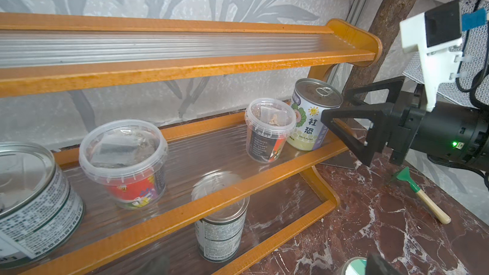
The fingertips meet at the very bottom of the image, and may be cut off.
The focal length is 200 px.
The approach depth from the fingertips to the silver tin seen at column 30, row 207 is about 0.052 m.
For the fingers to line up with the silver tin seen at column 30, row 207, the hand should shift 0.171 m left.
